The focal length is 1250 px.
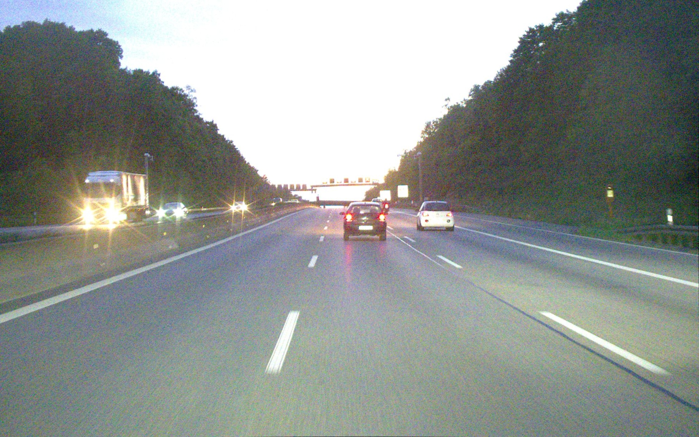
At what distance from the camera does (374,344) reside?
13.3m

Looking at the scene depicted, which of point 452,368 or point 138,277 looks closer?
point 452,368

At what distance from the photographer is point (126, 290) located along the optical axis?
20911mm

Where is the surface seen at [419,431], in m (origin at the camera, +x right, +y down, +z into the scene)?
(0.48, 1.43, 8.25)

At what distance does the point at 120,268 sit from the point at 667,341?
50.5 ft

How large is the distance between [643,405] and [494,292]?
449 inches

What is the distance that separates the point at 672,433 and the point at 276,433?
2638mm

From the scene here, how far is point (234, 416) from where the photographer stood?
28.6ft

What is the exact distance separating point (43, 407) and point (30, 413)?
9.7 inches

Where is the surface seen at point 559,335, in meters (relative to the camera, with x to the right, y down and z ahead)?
(2.47, 1.40, 14.49)

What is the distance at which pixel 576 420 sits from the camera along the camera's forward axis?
877cm

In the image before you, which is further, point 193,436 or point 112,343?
point 112,343

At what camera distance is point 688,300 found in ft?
64.2

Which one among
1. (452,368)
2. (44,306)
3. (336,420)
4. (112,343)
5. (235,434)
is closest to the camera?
(235,434)

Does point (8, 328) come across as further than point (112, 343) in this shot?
Yes

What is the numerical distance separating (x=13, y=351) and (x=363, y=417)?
5.07 m

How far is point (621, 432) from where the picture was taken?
27.4 ft

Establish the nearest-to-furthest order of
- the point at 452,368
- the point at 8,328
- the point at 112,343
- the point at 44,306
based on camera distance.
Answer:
the point at 452,368 < the point at 112,343 < the point at 8,328 < the point at 44,306

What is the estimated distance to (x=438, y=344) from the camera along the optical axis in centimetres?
1339

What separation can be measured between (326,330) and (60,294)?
6.59 m

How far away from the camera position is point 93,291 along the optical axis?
20319mm

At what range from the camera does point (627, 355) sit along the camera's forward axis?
41.1 feet

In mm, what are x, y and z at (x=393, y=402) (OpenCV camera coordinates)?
(353, 1416, 9438)
